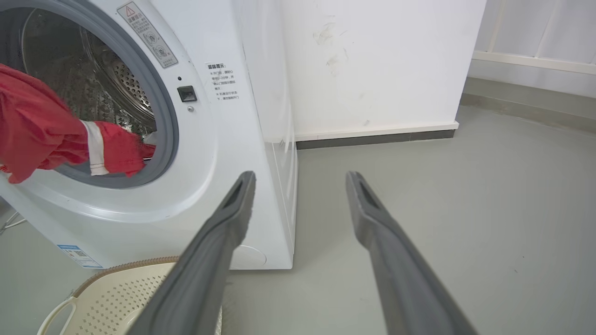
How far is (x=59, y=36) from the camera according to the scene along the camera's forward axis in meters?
0.49

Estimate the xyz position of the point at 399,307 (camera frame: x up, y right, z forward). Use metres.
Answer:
(-0.039, 0.029, 0.062)

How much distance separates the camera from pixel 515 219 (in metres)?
0.63

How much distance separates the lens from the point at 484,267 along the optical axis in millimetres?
539

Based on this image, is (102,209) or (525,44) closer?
(102,209)

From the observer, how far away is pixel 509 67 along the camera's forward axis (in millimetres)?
1214

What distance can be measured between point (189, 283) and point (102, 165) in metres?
0.40

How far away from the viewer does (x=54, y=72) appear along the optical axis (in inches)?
19.71

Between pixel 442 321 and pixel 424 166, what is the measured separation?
3.015ft

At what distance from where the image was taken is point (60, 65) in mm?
525

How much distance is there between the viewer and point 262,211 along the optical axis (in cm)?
44.3

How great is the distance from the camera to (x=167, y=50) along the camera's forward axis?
0.963 feet

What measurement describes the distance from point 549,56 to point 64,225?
194.0cm

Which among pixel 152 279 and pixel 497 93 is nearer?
pixel 152 279

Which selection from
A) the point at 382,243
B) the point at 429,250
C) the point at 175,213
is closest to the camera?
the point at 382,243

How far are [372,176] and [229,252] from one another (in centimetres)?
82.9

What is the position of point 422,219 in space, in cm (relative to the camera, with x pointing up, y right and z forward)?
(-16.2, 37.3, 67.4)

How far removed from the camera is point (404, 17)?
74.9cm

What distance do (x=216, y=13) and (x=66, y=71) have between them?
58.2cm

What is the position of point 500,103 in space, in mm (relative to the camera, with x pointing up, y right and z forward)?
(301, 1014, 1105)

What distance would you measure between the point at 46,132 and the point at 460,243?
2.792 feet

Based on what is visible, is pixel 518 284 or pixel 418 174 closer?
pixel 518 284

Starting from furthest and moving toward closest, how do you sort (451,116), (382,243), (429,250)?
(451,116) > (429,250) > (382,243)
